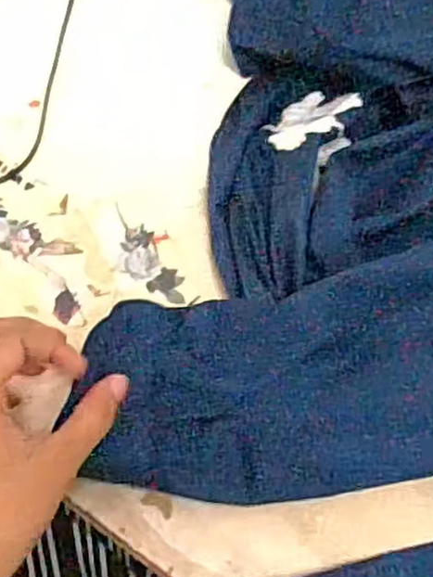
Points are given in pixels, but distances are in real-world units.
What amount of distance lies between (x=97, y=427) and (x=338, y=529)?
14.1cm

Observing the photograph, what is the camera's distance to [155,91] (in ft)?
1.735

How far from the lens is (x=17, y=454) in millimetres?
329

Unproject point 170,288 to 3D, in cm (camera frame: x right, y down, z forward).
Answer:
(-3.0, 0.0, 45.0)

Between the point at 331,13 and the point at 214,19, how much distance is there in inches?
3.68

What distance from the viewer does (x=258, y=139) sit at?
1.606ft

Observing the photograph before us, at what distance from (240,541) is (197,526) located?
0.077ft

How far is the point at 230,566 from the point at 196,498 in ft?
0.130

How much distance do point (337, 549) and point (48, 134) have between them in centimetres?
33.3

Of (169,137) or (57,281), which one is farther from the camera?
(169,137)

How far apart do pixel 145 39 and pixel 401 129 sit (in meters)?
0.211

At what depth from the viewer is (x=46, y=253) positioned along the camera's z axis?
1.499ft

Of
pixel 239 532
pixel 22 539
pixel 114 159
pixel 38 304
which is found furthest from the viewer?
pixel 114 159

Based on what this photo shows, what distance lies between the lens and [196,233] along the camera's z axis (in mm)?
470

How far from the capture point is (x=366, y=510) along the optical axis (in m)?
0.393

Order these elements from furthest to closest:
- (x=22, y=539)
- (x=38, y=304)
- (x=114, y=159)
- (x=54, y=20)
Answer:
(x=54, y=20) → (x=114, y=159) → (x=38, y=304) → (x=22, y=539)

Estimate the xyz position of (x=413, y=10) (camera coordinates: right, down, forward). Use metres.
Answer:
(0.135, -0.192, 0.512)

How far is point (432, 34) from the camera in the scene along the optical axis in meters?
0.507

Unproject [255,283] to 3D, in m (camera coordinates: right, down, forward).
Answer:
(0.022, -0.003, 0.423)

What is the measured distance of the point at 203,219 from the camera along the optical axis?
0.474 metres

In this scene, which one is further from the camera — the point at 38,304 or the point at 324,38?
the point at 324,38

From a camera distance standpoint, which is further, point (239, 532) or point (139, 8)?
point (139, 8)

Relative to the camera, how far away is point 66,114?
51.6cm
